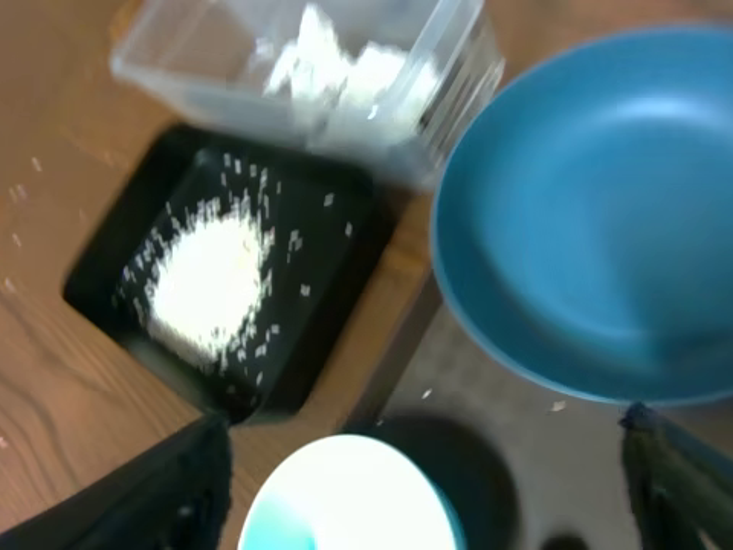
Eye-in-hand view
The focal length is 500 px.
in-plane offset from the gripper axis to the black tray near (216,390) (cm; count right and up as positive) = (-14.5, -15.2)
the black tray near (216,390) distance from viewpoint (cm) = 35.3
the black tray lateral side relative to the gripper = left
